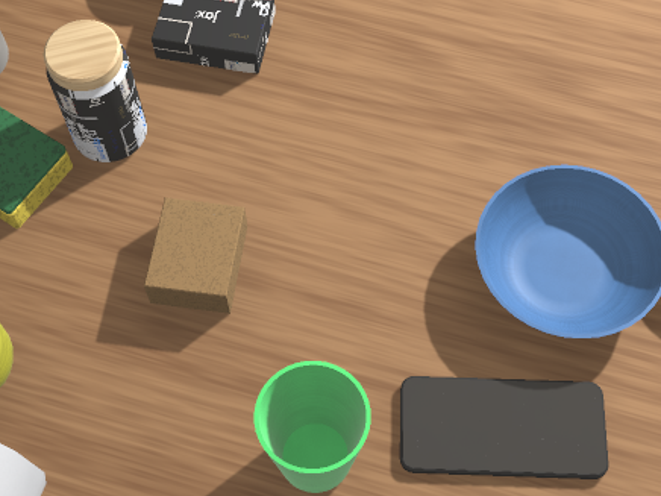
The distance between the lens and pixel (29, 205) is 87.2 centimetres.
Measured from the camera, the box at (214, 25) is 93.1 centimetres away.
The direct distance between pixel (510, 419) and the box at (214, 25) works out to 41.1 centimetres.
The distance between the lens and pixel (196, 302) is 83.3 centimetres.
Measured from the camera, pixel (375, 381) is 81.9 centimetres away.
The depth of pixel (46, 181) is 87.5 centimetres.
